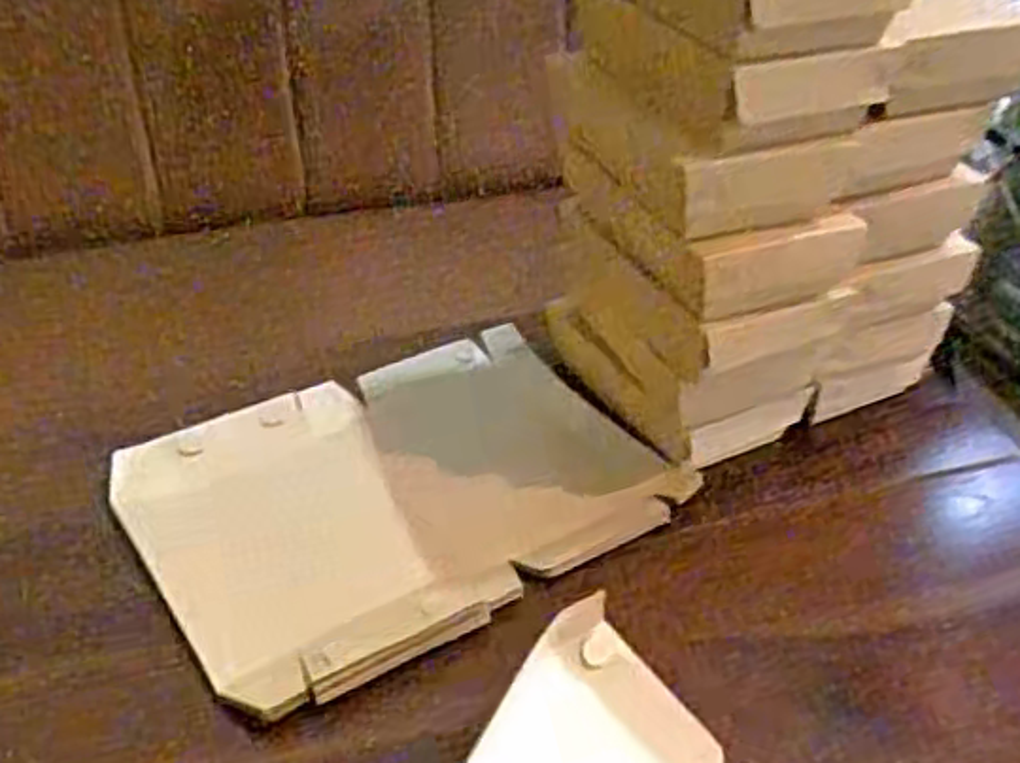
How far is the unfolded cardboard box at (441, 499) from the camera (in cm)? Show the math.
Opposite edges: (217, 696), (690, 465)
True size ≈ 34.5 cm
Apparent size = sqrt((690 - 217)^2 + (696 - 465)^2) = 526 px
Focal length ≈ 1070 px
Depth = focal length * true size / apparent size = 1070 * 34.5 / 526 = 70.2 cm
